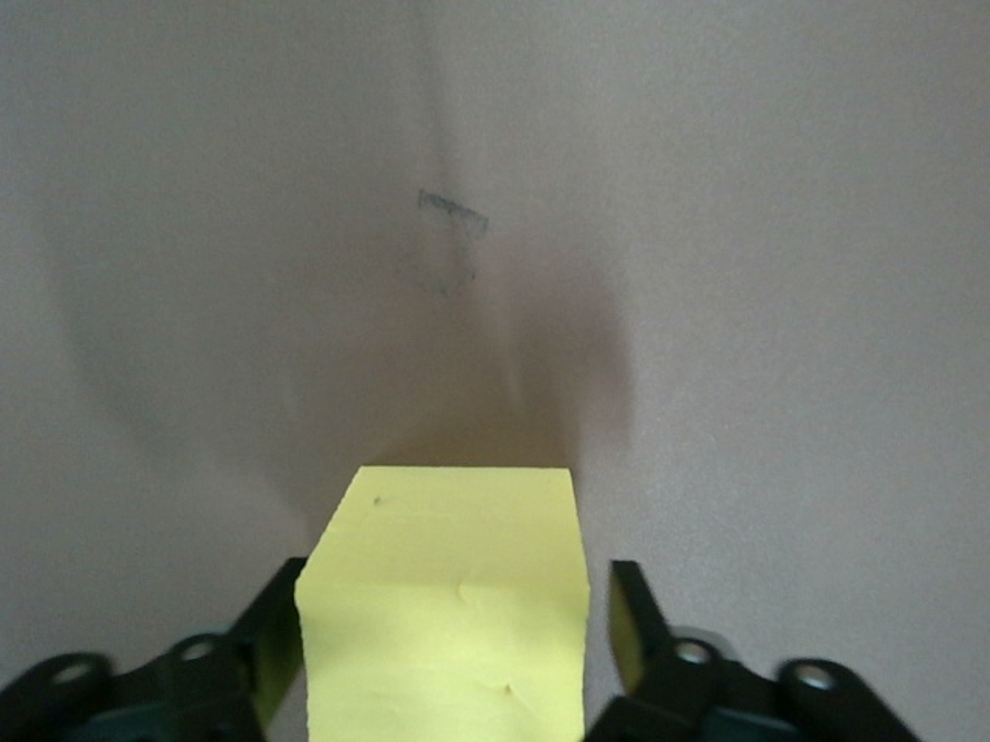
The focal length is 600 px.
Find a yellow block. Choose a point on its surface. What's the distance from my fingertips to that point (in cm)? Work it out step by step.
Where the fingertips would meet: pixel (462, 603), depth ≈ 16.4 cm
Yellow block: pixel (441, 588), depth ≈ 11.4 cm
Ahead = object depth - fingertip depth = 11.4 - 16.4 = -5.0 cm
Right of the fingertips ≈ -0.1 cm
Down from the fingertips ≈ -2.2 cm
Straight-line distance = √(ahead² + right² + down²) = √((-5.0)² + (-0.1)² + (-2.2)²) = 5.5 cm
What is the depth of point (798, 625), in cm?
18.9
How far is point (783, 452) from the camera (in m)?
0.174
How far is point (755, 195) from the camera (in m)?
0.155
